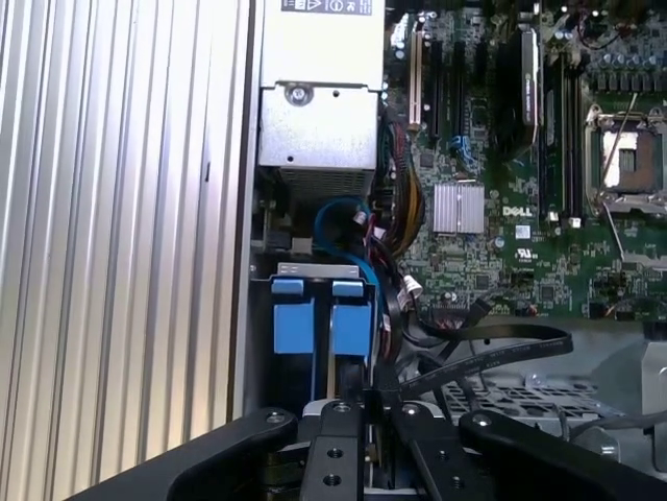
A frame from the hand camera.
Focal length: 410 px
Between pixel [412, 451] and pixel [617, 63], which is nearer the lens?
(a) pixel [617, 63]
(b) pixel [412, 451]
(b)

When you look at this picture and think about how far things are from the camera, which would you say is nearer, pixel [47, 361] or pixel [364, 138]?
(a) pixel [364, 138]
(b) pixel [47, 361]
(a)

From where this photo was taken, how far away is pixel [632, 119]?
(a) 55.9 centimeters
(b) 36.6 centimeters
(b)

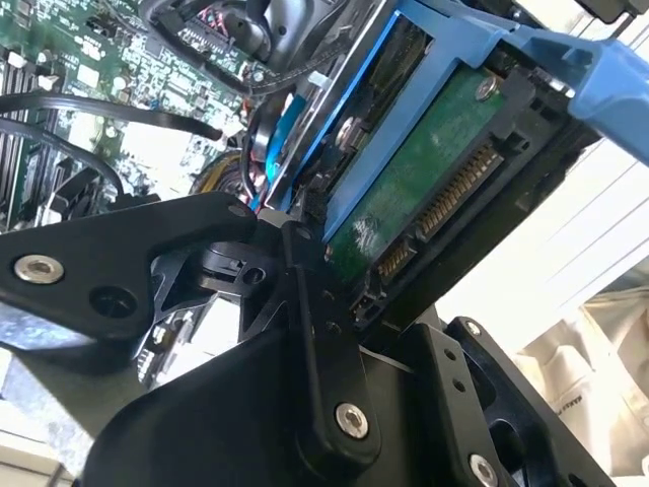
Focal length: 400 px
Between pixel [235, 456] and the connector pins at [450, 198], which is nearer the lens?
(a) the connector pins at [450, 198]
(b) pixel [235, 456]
(b)

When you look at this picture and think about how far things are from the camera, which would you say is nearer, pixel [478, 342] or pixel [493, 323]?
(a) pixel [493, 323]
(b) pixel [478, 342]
(b)

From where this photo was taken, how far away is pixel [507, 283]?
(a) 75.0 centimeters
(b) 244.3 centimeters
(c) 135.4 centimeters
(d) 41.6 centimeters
(d)

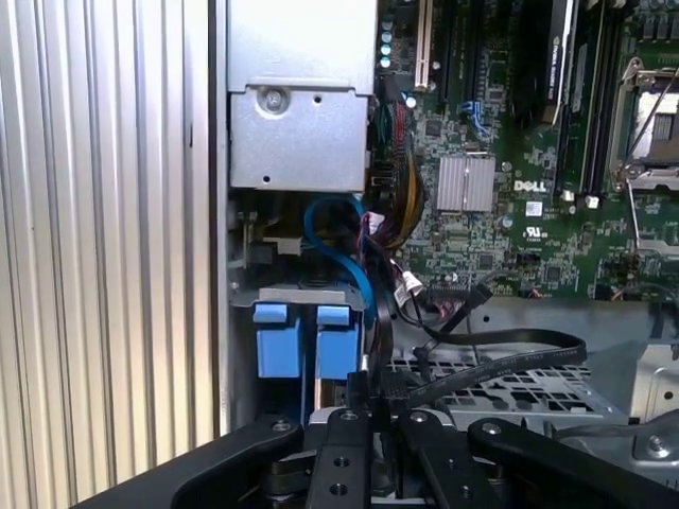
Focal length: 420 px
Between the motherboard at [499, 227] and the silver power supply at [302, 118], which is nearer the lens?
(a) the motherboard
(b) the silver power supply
(b)

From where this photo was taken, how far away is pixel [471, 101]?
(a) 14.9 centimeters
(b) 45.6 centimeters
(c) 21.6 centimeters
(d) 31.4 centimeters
(d)

